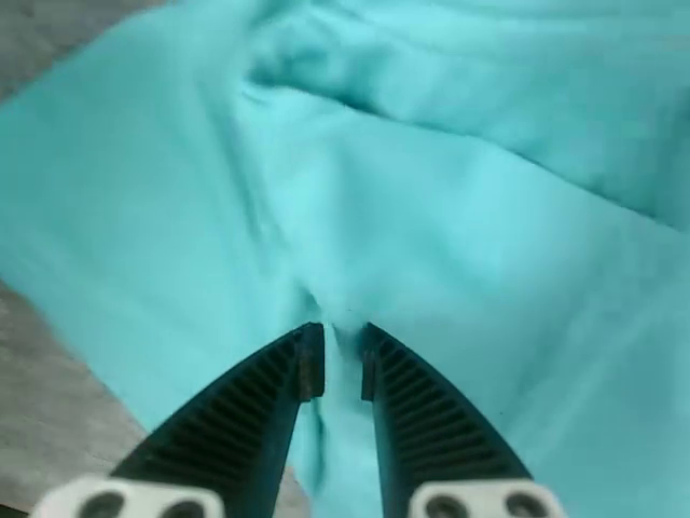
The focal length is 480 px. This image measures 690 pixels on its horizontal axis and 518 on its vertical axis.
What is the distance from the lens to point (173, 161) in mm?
127

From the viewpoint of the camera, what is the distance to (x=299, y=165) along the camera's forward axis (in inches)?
4.81

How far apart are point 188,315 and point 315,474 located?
0.073 m

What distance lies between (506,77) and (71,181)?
11.4 centimetres

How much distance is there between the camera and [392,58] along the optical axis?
11.4 cm

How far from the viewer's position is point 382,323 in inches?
5.55

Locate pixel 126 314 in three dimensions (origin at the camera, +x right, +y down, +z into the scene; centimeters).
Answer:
(-7.1, 1.7, 15.1)

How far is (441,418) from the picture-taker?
0.095 meters

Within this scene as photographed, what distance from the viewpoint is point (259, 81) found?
0.383 ft

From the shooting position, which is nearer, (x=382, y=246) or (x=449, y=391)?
(x=449, y=391)

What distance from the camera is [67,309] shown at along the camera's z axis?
0.155 metres

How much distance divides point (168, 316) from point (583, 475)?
0.479ft

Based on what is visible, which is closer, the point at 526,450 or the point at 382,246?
the point at 382,246

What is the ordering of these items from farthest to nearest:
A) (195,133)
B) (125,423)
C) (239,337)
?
(125,423) → (239,337) → (195,133)

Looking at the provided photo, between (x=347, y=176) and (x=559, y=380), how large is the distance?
90mm

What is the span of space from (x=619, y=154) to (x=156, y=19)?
11.4cm

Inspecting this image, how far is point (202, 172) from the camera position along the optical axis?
0.128m

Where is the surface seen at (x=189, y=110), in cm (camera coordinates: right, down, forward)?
(-4.1, -3.7, 12.0)

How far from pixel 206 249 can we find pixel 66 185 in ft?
0.130

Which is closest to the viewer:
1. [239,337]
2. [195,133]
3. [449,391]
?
[449,391]

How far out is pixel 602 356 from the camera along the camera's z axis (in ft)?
0.468

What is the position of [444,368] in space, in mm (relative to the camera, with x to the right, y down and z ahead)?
(27, 33, 148)

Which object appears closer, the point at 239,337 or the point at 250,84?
the point at 250,84
